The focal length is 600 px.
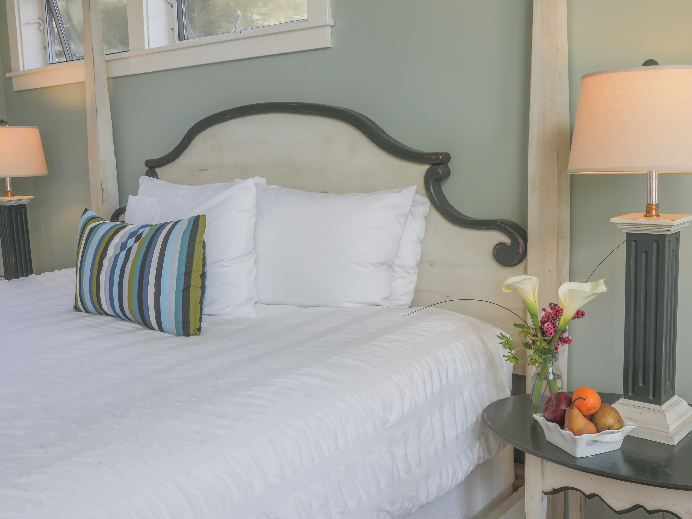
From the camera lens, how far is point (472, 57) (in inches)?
72.5

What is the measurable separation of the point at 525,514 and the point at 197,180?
5.72ft

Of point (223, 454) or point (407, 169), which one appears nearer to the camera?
point (223, 454)

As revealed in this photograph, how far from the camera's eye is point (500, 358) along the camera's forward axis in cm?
166

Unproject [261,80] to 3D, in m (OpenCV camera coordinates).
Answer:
(-0.33, -0.70, 2.35)

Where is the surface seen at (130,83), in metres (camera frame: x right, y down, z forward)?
(-1.00, -0.82, 2.81)

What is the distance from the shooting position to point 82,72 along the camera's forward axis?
9.75 feet

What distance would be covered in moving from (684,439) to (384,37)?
1465 mm

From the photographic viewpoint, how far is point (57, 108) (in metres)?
3.17

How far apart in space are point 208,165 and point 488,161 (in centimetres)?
117

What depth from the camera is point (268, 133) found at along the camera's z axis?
225 centimetres

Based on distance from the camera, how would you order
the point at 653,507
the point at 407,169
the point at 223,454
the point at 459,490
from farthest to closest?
the point at 407,169
the point at 459,490
the point at 653,507
the point at 223,454

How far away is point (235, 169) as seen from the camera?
237cm

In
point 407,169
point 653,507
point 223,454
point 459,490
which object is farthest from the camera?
point 407,169

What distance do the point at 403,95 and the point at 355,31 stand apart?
0.30 m

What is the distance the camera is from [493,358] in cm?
162

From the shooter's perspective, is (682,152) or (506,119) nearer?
(682,152)

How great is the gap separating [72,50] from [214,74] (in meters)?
1.23

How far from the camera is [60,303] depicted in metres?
2.04

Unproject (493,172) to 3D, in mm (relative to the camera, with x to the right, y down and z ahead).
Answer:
(448, -264, 1841)

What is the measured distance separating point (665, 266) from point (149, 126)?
229cm

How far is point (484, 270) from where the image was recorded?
1812 millimetres

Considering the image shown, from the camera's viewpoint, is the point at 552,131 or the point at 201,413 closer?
the point at 201,413
